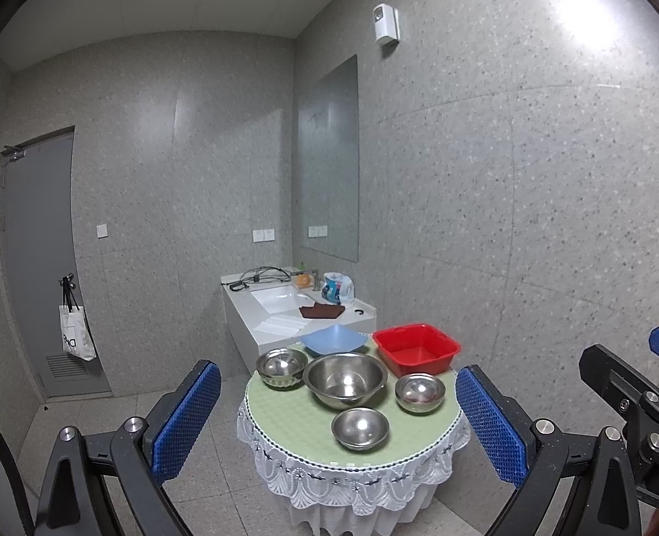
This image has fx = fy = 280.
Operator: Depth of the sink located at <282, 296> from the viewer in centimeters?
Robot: 152 centimetres
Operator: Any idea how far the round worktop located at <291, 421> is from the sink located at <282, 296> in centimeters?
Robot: 101 centimetres
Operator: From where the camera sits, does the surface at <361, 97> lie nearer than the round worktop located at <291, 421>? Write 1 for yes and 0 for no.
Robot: 0
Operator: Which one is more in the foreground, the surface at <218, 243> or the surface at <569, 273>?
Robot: the surface at <569, 273>
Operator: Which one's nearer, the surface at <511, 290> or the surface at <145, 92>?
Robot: the surface at <511, 290>
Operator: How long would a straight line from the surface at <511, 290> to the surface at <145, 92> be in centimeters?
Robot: 217 centimetres
